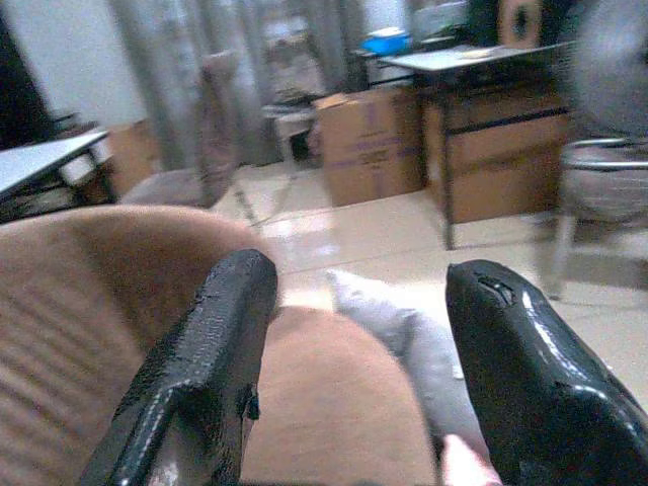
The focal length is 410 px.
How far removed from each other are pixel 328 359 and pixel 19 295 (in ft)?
1.642

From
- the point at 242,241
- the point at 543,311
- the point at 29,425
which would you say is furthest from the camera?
the point at 242,241

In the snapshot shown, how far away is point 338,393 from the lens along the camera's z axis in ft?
2.194

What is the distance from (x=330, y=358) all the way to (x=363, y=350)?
69mm

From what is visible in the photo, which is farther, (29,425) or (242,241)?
(242,241)

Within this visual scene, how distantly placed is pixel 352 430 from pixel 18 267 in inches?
22.59

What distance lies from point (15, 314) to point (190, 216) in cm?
31.8

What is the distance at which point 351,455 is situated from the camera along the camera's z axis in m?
0.565

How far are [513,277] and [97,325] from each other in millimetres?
762

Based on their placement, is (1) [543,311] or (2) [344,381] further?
(2) [344,381]

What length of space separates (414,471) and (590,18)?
3.740 feet

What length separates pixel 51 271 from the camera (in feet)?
2.210

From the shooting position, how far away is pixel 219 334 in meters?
0.065

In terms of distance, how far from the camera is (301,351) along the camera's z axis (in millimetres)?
767

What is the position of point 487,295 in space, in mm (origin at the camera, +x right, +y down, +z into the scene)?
(30, 9, 78)

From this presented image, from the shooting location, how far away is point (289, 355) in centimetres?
76.2

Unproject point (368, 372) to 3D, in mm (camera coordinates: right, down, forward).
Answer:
(71, 219, 716)

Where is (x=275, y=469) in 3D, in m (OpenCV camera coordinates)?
(-0.067, 0.296, 0.547)

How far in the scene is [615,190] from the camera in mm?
1049

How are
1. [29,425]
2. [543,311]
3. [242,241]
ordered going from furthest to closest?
[242,241] > [29,425] > [543,311]

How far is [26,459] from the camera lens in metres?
0.552

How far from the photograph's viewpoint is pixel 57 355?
2.075 feet

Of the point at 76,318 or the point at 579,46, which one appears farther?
the point at 579,46
